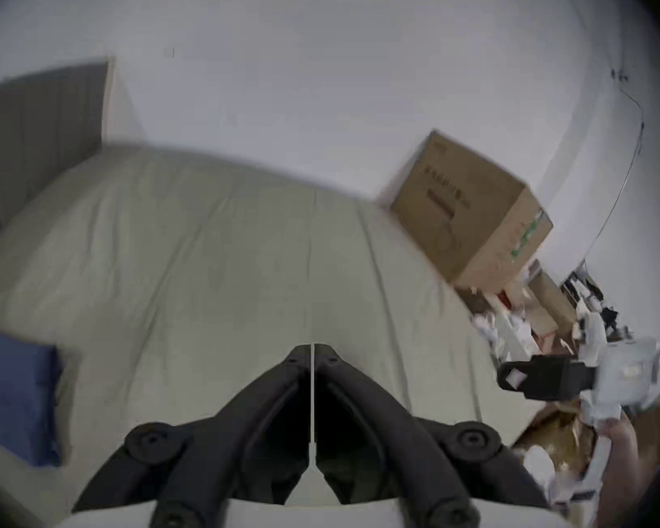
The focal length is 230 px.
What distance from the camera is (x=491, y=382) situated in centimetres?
52.1

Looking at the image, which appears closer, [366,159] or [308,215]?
[308,215]

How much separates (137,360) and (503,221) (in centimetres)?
103.6

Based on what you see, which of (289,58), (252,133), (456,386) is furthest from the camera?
(252,133)

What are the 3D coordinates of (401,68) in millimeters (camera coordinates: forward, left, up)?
(743, -334, 844)

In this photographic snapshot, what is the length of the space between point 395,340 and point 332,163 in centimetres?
83.0

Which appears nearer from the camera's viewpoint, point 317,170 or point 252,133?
point 252,133

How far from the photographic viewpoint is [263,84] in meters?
0.694

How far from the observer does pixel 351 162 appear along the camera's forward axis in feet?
3.366

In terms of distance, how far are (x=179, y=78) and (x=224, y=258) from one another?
2.613 ft

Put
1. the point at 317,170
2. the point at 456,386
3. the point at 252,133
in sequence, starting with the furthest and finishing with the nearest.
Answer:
the point at 317,170, the point at 252,133, the point at 456,386

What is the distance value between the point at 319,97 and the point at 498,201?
812 mm

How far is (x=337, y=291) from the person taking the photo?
524 millimetres

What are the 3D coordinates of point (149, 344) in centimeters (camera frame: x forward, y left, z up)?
(25.4, 25.7, -12.2)

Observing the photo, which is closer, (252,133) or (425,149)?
(252,133)

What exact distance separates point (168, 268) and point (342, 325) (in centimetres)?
35.5

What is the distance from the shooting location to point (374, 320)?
1.669 ft

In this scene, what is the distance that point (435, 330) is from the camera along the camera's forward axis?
1.916 feet

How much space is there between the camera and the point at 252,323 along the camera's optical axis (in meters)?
0.370

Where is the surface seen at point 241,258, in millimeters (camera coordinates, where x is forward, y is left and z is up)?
(463, 185, 11)

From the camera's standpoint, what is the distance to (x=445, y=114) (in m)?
0.929

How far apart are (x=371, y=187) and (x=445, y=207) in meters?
0.394

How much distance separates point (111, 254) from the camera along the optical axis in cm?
30.3
